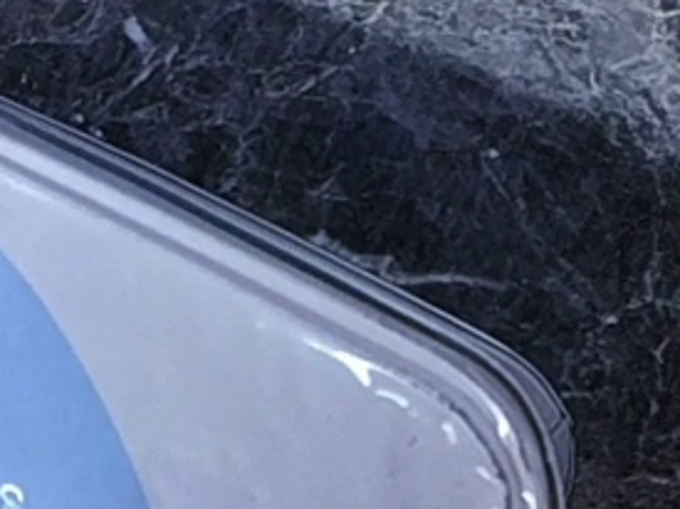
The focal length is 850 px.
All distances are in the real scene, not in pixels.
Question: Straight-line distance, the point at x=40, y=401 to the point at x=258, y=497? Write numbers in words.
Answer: Three centimetres.

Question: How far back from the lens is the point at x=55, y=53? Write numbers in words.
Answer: Seventeen centimetres.

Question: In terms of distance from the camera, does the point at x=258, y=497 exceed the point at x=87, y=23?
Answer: No.

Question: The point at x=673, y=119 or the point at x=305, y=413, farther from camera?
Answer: The point at x=673, y=119.

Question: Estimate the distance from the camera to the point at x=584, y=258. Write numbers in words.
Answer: Thirteen centimetres.

